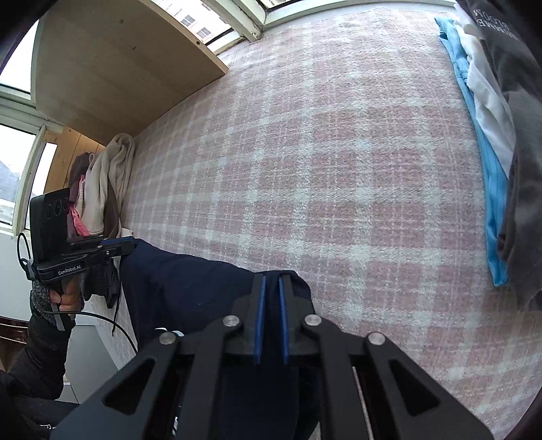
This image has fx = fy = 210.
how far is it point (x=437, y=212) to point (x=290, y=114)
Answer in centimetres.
15.8
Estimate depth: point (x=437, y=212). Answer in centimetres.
10.8
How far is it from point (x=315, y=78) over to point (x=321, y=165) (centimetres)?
11.1
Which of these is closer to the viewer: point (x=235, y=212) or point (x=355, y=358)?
point (x=355, y=358)
